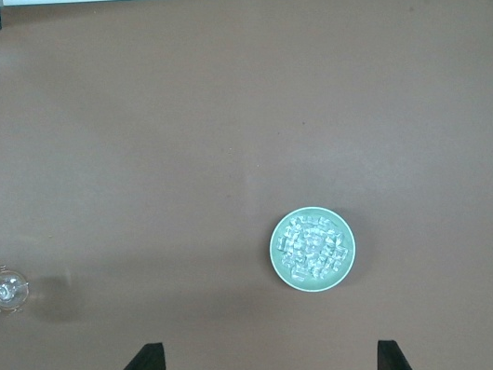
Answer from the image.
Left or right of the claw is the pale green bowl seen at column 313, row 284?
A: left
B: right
B
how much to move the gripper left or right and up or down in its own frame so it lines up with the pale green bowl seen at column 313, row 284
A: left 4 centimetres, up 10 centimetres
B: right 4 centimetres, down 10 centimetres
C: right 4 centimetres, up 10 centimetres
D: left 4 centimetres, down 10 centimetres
B
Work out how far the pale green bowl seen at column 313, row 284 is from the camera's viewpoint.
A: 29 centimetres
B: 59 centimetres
B
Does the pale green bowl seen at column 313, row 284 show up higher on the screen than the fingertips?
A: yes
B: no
A
